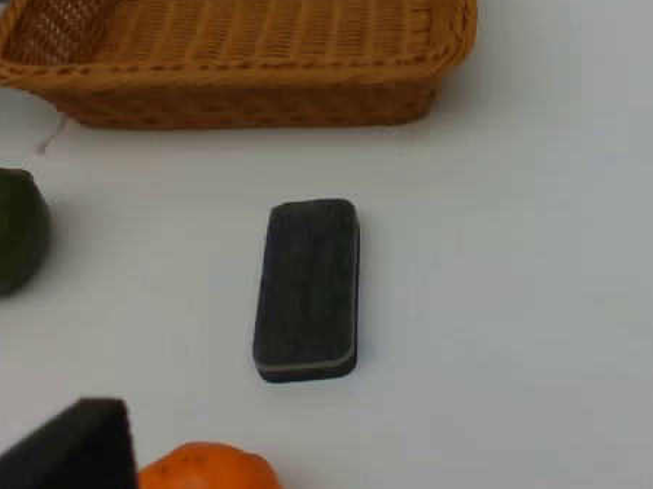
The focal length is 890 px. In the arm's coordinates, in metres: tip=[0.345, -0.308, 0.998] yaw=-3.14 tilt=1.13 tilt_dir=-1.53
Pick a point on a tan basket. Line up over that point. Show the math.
Tan basket: at (239, 96)
Going straight down, the gripper lands: below the image
Offset right in the image ~ -0.127 m
Offset up in the image ~ 0.338 m
Image right, in the arm's axes = (cos(yaw), sin(yaw)) = (cos(-3.14), sin(-3.14)) = (-1.000, -0.002)
Image up, in the arm's axes = (-sin(yaw), cos(yaw)) = (0.002, -1.000)
Move = offset right * image right + offset up * image up = -0.127 * (-1.000, -0.002) + 0.338 * (0.002, -1.000) = (0.128, -0.338) m
New position = tip + move = (0.345, -0.308) + (0.128, -0.338) = (0.473, -0.646) m
Length of the move = sqrt(0.128**2 + (-0.338)**2) = 0.361 m
Lined up already (within 0.02 m)? 0.361 >= 0.02, so no
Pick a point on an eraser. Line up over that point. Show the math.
Eraser: at (308, 287)
Going straight down, the gripper lands: below the image
Offset right in the image ~ -0.080 m
Offset up in the image ~ 0.215 m
Image right, in the arm's axes = (cos(yaw), sin(yaw)) = (cos(-3.14), sin(-3.14)) = (-1.000, -0.002)
Image up, in the arm's axes = (-sin(yaw), cos(yaw)) = (0.002, -1.000)
Move = offset right * image right + offset up * image up = -0.080 * (-1.000, -0.002) + 0.215 * (0.002, -1.000) = (0.080, -0.215) m
New position = tip + move = (0.345, -0.308) + (0.080, -0.215) = (0.425, -0.523) m
Length of the move = sqrt(0.080**2 + (-0.215)**2) = 0.229 m
Lined up already (within 0.02 m)? 0.229 >= 0.02, so no
